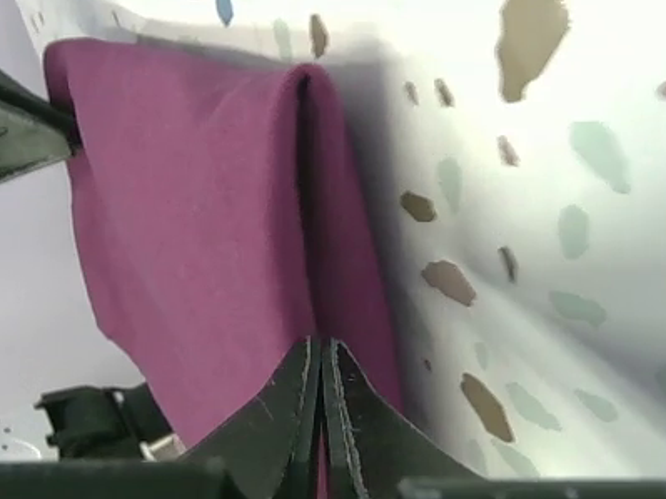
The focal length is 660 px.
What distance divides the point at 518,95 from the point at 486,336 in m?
0.07

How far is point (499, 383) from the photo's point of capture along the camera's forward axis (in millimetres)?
166

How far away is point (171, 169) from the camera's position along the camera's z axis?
22.1cm

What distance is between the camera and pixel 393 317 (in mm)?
204

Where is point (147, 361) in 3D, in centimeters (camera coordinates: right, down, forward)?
(-10.1, 6.1, 35.4)

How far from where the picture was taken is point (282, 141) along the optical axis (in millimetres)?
155

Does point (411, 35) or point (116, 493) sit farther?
point (411, 35)

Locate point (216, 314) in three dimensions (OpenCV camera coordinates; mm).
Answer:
(-40, 22, 224)

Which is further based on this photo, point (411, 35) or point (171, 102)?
point (171, 102)

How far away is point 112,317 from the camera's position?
0.39 meters

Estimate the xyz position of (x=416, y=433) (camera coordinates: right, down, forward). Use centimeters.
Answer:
(1.1, 2.5, 9.0)

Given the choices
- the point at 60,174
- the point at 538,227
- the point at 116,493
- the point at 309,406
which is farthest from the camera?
the point at 60,174

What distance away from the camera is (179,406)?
323 mm

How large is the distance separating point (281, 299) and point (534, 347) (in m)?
0.06

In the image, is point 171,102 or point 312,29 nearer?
point 312,29

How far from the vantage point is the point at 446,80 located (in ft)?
0.45

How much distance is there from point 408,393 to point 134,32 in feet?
0.74

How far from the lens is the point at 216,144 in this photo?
18.5cm

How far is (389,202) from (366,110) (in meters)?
0.03

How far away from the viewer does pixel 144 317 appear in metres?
0.33

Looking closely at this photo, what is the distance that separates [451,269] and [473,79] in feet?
0.17

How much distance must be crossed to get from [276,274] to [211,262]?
0.05 meters

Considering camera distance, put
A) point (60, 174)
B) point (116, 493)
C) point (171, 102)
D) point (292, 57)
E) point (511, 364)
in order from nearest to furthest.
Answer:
point (116, 493) → point (511, 364) → point (292, 57) → point (171, 102) → point (60, 174)
